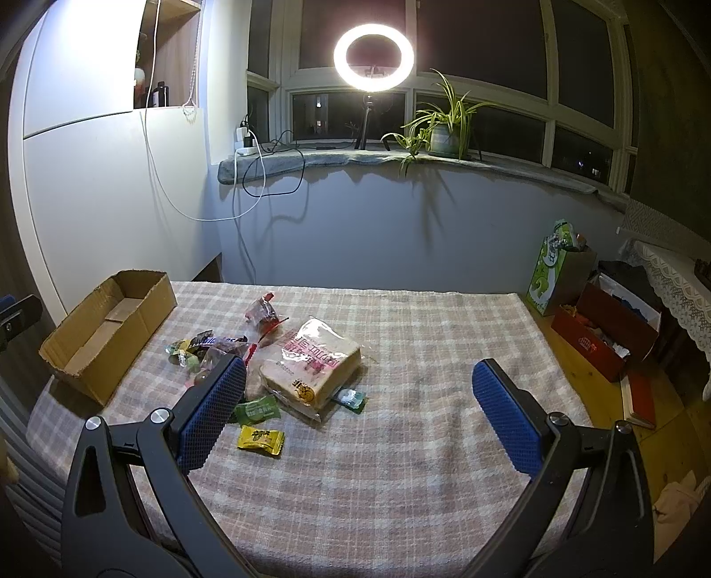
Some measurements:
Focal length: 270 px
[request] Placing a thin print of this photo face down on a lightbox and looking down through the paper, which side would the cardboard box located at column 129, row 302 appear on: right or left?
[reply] Right.
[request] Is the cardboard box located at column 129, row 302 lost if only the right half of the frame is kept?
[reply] Yes.
